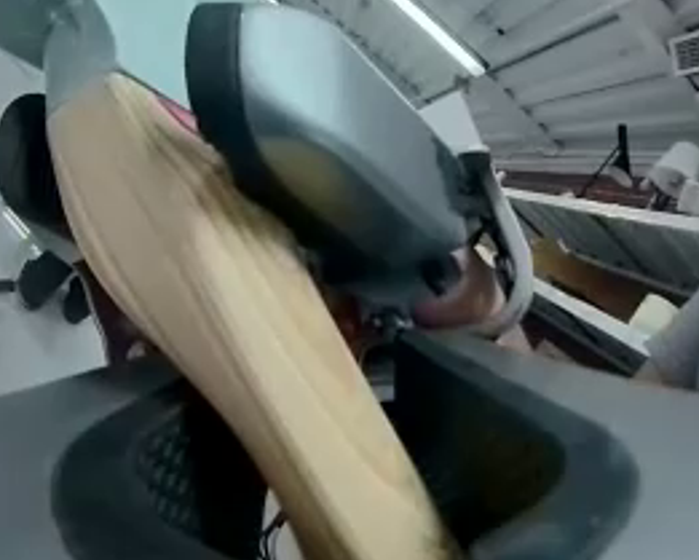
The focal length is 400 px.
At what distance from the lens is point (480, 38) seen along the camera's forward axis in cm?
298.2

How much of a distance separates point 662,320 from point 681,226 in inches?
14.14

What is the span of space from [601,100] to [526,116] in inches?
44.47

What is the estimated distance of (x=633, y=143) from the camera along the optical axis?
2776 mm

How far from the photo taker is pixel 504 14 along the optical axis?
2.43m

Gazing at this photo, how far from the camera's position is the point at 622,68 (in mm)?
2115

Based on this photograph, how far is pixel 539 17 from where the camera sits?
220.2 cm

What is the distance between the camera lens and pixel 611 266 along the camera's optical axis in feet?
7.41

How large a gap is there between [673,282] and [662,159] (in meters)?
0.65

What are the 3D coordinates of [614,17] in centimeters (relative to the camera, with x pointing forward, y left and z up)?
(175.5, -158.8, 139.1)

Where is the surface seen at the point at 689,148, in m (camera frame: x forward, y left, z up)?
(1.362, -1.443, 0.440)

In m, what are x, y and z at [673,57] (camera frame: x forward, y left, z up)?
(1.434, -1.590, 0.930)

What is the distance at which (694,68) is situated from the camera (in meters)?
1.35

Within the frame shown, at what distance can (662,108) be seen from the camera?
7.096 ft

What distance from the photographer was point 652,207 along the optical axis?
160.8 cm
